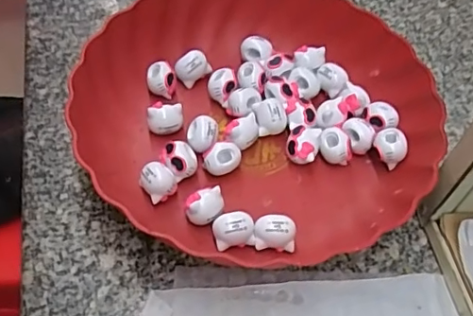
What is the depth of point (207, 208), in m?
0.336
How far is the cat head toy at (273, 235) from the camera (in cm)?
33.5
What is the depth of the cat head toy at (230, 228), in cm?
33.6
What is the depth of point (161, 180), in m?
0.345
